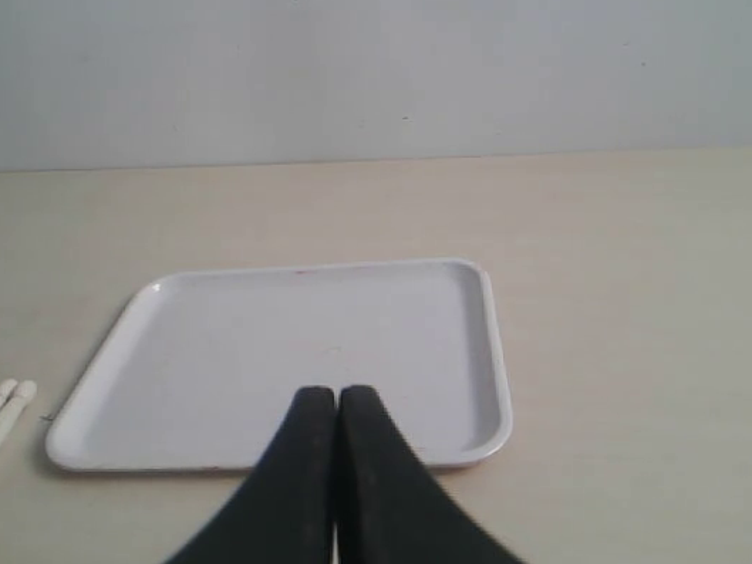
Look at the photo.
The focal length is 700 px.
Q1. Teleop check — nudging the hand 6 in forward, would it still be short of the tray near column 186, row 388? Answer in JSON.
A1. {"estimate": true}

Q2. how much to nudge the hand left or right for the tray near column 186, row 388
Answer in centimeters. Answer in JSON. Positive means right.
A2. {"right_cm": -8.8}

